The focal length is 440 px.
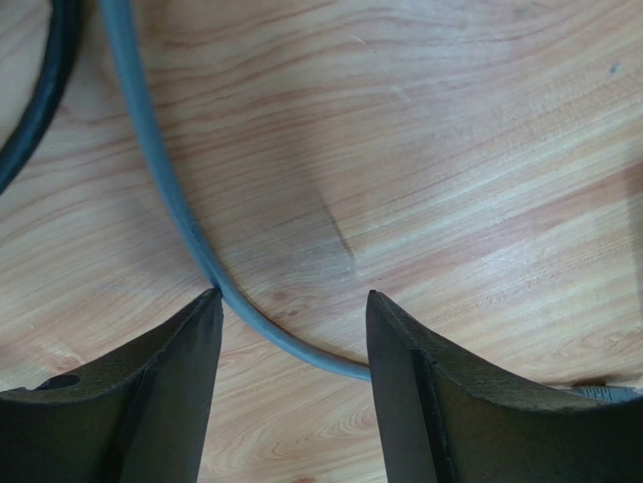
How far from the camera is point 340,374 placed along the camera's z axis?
201mm

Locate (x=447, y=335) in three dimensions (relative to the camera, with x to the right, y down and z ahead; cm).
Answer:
(5.5, 4.1, 19.5)

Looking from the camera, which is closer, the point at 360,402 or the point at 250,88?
the point at 250,88

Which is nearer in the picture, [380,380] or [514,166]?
[380,380]

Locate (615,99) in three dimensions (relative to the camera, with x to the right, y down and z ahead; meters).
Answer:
(0.084, -0.041, 0.129)

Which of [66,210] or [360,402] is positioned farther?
[360,402]

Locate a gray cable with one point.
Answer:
(163, 181)

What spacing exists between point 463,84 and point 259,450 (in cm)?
21.6

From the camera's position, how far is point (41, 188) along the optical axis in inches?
4.68

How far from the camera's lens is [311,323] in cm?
17.6

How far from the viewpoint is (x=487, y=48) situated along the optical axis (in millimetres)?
114

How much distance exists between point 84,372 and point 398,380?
65 millimetres

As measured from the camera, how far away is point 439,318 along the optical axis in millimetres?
186

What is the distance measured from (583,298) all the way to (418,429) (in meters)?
0.14

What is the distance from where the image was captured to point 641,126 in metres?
0.14

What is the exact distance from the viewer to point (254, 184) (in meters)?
0.13

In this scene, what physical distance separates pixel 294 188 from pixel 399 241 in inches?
1.74

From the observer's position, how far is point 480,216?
0.15m
